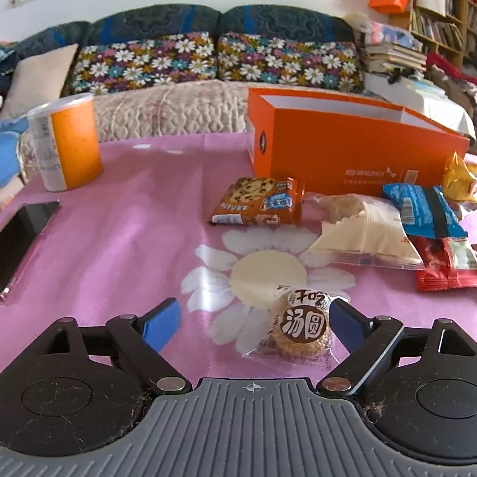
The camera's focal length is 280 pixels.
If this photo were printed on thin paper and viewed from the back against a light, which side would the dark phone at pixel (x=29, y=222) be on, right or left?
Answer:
right
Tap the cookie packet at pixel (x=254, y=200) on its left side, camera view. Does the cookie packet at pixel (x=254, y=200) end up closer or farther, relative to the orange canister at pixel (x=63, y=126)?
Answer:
farther
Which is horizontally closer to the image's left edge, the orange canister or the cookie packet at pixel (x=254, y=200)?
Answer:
the orange canister
